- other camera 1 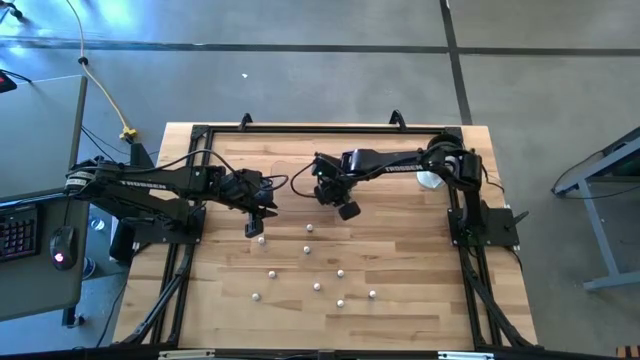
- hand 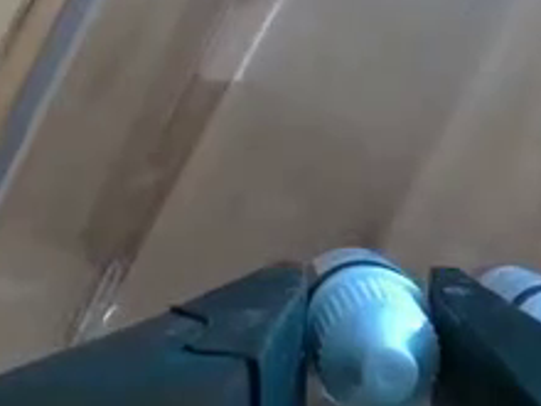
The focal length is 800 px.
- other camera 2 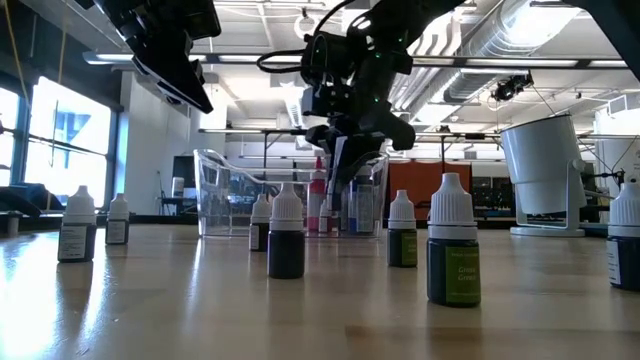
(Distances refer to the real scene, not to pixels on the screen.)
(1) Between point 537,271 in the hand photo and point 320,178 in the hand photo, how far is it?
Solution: 5.1 cm.
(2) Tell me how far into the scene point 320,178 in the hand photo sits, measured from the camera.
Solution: 16.6 cm.
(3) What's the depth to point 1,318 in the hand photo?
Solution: 16.2 cm.
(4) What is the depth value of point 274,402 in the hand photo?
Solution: 7.3 cm.
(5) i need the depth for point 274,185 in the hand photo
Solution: 16.5 cm.
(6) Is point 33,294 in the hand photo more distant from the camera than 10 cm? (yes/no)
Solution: Yes.
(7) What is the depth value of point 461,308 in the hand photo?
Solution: 9.1 cm.
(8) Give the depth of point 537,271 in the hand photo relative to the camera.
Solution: 17.1 cm.
